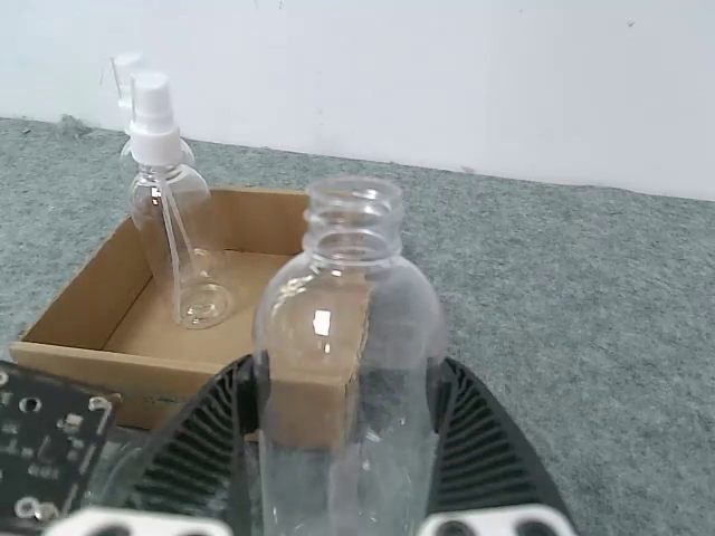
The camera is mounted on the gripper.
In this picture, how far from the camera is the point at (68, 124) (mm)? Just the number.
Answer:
622
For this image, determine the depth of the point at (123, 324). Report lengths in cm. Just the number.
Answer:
36.0
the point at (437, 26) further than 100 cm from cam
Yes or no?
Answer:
No.
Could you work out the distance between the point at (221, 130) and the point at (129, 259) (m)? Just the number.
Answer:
0.275
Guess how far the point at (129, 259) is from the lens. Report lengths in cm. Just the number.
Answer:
37.1
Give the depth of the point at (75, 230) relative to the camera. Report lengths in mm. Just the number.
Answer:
466
